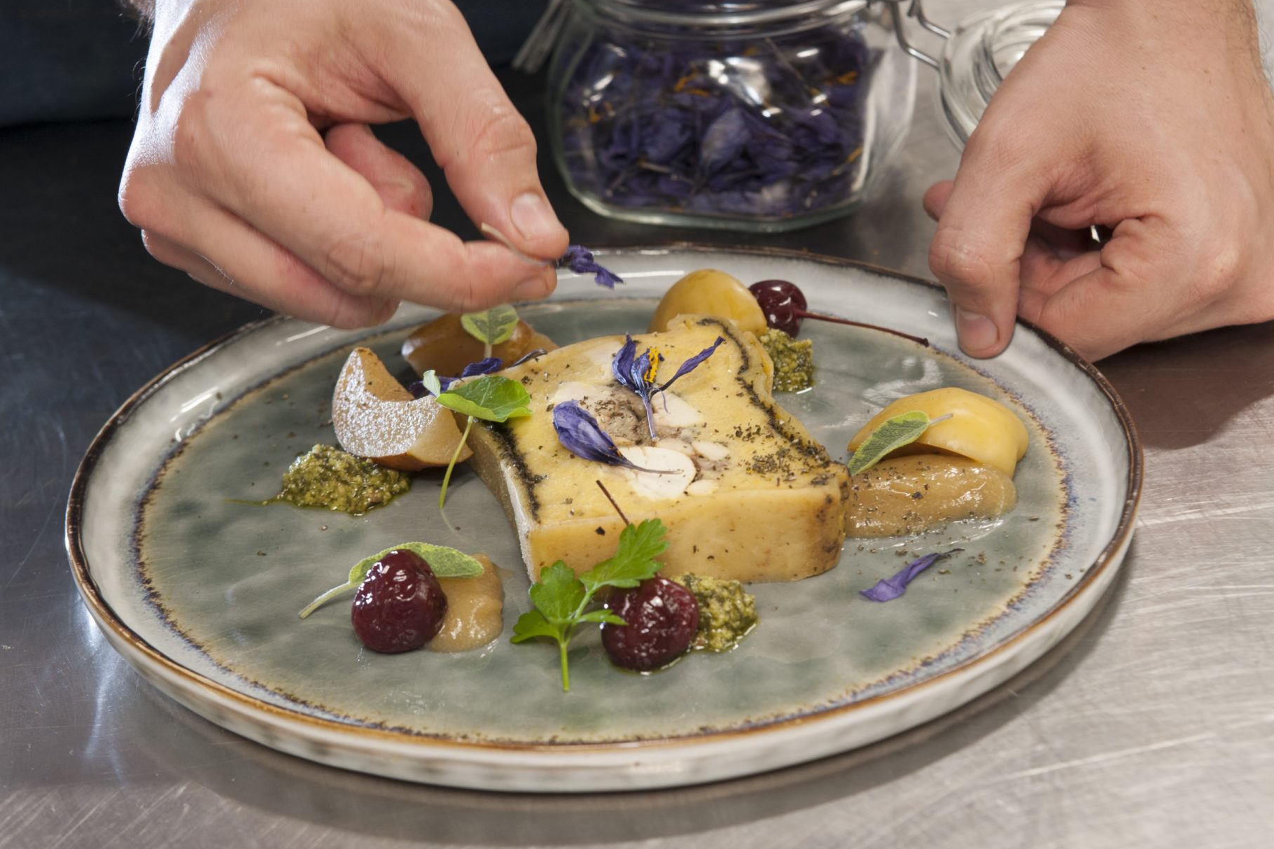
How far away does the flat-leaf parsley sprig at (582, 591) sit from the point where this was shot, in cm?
52.2 cm

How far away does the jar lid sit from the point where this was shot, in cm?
71.3 cm

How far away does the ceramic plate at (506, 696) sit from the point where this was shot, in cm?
50.8 cm

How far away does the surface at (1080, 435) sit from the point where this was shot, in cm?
58.9 cm

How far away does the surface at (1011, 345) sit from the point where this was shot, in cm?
62.5 cm

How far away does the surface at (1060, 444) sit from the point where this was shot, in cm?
58.6 cm

